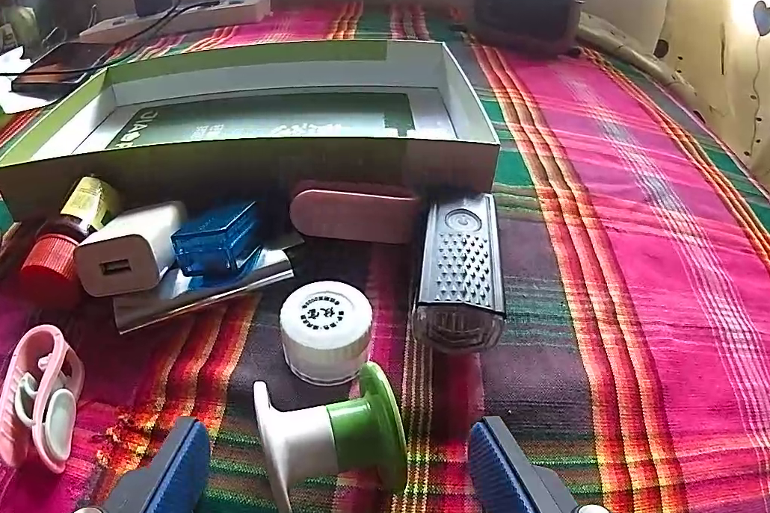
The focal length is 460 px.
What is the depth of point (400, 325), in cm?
15.0
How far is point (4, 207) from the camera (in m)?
0.218
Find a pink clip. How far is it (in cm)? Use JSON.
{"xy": [38, 396], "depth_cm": 11.3}
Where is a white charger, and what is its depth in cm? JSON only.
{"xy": [129, 258], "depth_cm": 14.1}
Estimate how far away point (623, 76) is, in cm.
35.5
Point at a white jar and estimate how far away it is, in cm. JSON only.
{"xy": [327, 329], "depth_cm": 12.8}
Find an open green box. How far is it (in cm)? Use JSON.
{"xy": [256, 121], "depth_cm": 25.1}
